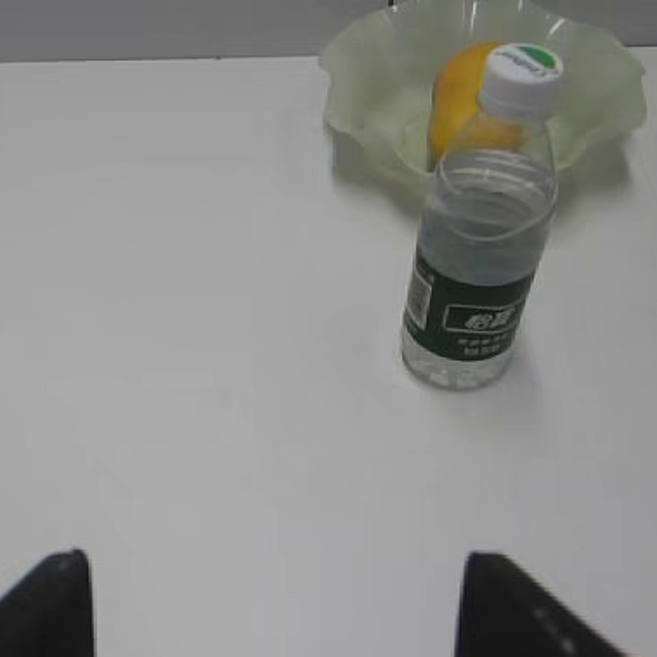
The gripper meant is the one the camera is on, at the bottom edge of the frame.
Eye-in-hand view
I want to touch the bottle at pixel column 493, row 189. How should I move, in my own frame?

9.7 centimetres right, 2.3 centimetres up and 26.8 centimetres forward from the fingertips.

